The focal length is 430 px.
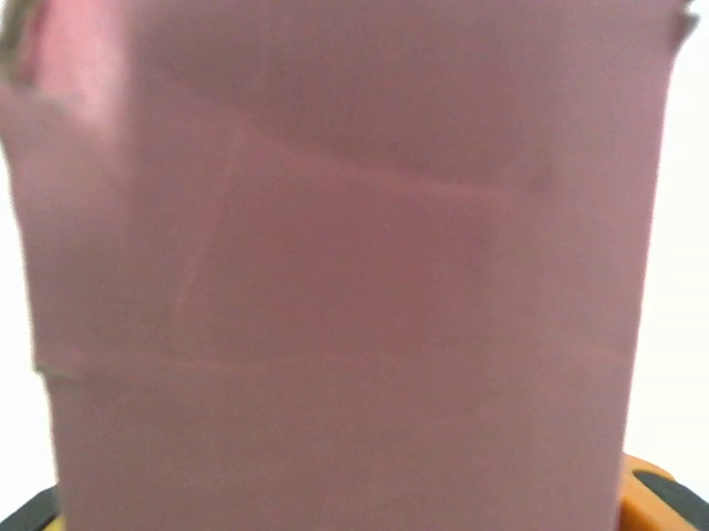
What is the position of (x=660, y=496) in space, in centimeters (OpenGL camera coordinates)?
(4.2, -3.2, -5.9)

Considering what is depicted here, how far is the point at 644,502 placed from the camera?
5.7 cm

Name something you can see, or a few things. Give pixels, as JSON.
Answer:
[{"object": "paper box", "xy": [332, 277]}]

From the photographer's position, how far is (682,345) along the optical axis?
389 millimetres

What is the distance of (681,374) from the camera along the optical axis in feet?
1.29

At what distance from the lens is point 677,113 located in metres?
0.32

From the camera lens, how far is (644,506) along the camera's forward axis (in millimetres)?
56

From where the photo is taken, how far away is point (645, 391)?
355 mm

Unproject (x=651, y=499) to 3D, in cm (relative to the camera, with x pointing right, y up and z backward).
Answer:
(4.0, -3.2, -5.8)

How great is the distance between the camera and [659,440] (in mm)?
384

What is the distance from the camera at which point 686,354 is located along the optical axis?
39.5 cm
